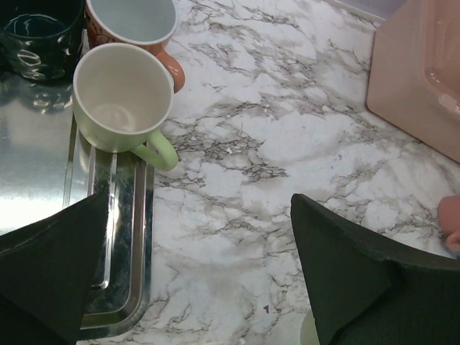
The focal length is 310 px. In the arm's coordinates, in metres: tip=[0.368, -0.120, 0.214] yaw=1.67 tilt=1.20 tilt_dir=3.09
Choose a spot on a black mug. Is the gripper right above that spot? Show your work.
Black mug: at (24, 14)
Where the gripper would land: (136, 229)
Offset right in the picture: about -0.137 m
Offset up in the picture: about 0.216 m
Picture right, in the arm's axes = (cos(yaw), sin(yaw)) = (cos(1.67), sin(1.67)) = (-0.099, 0.995)
Picture up, in the arm's axes = (-sin(yaw), cos(yaw)) = (-0.995, -0.099)
Move = offset right * picture right + offset up * picture up = -0.137 * (-0.099, 0.995) + 0.216 * (-0.995, -0.099) = (-0.201, -0.158) m
New position = tip + move = (0.368, -0.120) + (-0.201, -0.158) = (0.167, -0.278) m
Distance to move = sqrt((-0.201)^2 + (-0.158)^2) = 0.256 m
Lined up (within 0.02 m)? 0.256 >= 0.02, so no
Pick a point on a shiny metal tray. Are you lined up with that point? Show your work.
Shiny metal tray: at (29, 166)
Where the gripper would land: (136, 229)
Offset right in the picture: about -0.111 m
Offset up in the picture: about 0.058 m
Picture right, in the arm's axes = (cos(yaw), sin(yaw)) = (cos(1.67), sin(1.67)) = (-0.099, 0.995)
Picture up, in the arm's axes = (-sin(yaw), cos(yaw)) = (-0.995, -0.099)
Move = offset right * picture right + offset up * picture up = -0.111 * (-0.099, 0.995) + 0.058 * (-0.995, -0.099) = (-0.047, -0.116) m
New position = tip + move = (0.368, -0.120) + (-0.047, -0.116) = (0.321, -0.236) m
Distance to move = sqrt((-0.047)^2 + (-0.116)^2) = 0.125 m
Lined up (within 0.02 m)? 0.125 >= 0.02, so no
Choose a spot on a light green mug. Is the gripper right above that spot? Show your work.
Light green mug: at (122, 86)
Where the gripper would land: (136, 229)
Offset right in the picture: about -0.032 m
Offset up in the picture: about 0.145 m
Picture right, in the arm's axes = (cos(yaw), sin(yaw)) = (cos(1.67), sin(1.67)) = (-0.099, 0.995)
Picture up, in the arm's axes = (-sin(yaw), cos(yaw)) = (-0.995, -0.099)
Move = offset right * picture right + offset up * picture up = -0.032 * (-0.099, 0.995) + 0.145 * (-0.995, -0.099) = (-0.141, -0.046) m
New position = tip + move = (0.368, -0.120) + (-0.141, -0.046) = (0.227, -0.166) m
Distance to move = sqrt((-0.141)^2 + (-0.046)^2) = 0.148 m
Lined up (within 0.02 m)? 0.148 >= 0.02, so no
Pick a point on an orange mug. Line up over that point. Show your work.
Orange mug: at (129, 6)
Where the gripper would land: (136, 229)
Offset right in the picture: about -0.036 m
Offset up in the picture: about 0.202 m
Picture right, in the arm's axes = (cos(yaw), sin(yaw)) = (cos(1.67), sin(1.67)) = (-0.099, 0.995)
Picture up, in the arm's axes = (-sin(yaw), cos(yaw)) = (-0.995, -0.099)
Move = offset right * picture right + offset up * picture up = -0.036 * (-0.099, 0.995) + 0.202 * (-0.995, -0.099) = (-0.197, -0.056) m
New position = tip + move = (0.368, -0.120) + (-0.197, -0.056) = (0.171, -0.176) m
Distance to move = sqrt((-0.197)^2 + (-0.056)^2) = 0.205 m
Already lined up (within 0.02 m)? 0.205 >= 0.02, so no
